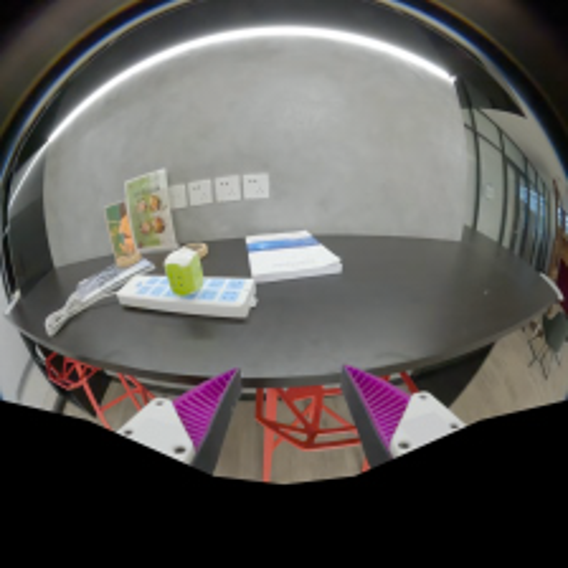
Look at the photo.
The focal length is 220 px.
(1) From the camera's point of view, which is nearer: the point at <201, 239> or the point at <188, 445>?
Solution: the point at <188, 445>
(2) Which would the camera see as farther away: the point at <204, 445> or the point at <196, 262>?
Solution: the point at <196, 262>
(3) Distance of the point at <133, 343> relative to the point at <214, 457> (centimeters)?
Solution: 34.3 cm
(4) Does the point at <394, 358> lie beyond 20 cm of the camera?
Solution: yes
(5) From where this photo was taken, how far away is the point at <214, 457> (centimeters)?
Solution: 7.7 cm
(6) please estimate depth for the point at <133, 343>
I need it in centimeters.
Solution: 32.1 cm
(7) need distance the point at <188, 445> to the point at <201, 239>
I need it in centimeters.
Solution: 81.7 cm
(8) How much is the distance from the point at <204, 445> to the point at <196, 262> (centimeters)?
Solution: 34.1 cm
